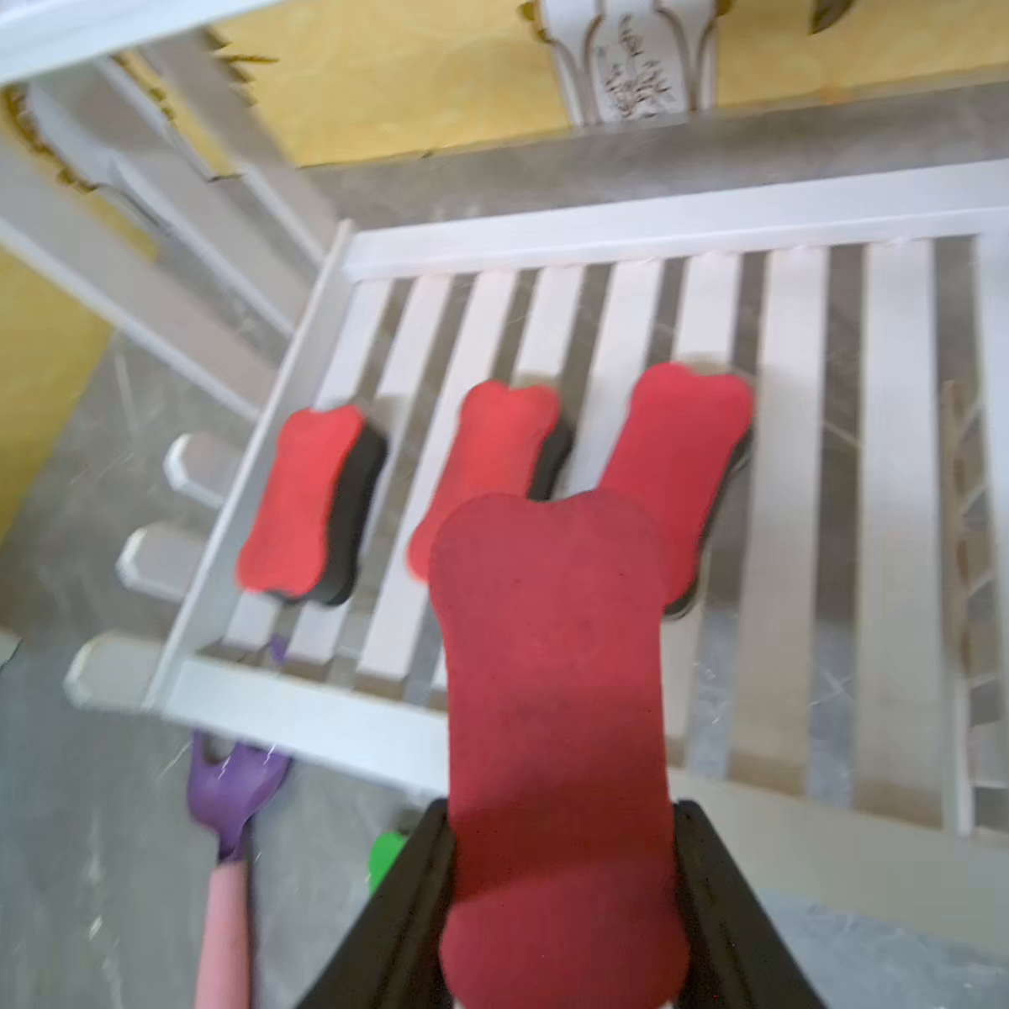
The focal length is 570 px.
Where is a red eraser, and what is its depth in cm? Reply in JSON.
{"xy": [562, 933], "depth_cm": 7.8}
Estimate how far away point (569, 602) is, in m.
0.090
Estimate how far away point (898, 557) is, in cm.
16.1
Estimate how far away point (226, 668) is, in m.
0.200
